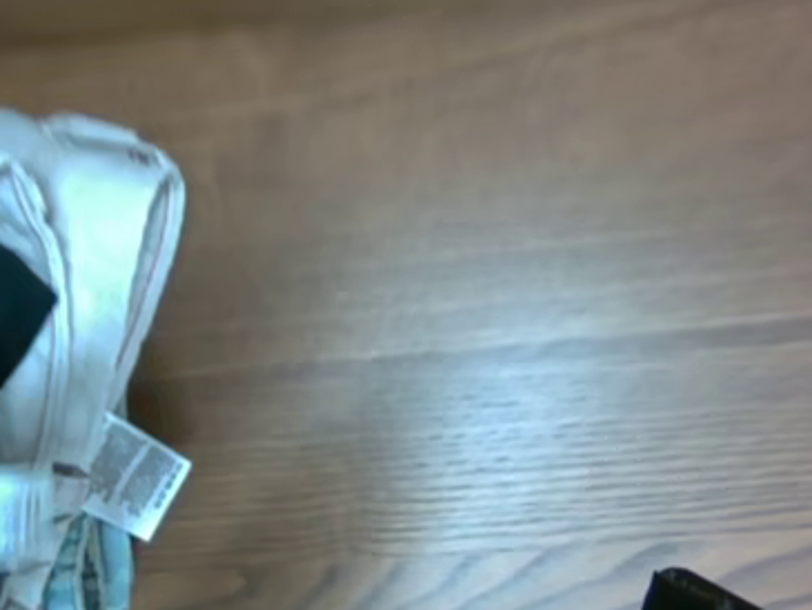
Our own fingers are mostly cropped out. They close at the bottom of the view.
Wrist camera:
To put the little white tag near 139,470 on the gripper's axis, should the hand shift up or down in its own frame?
down
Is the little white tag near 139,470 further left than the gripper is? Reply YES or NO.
YES.
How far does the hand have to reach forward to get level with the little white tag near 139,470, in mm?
164
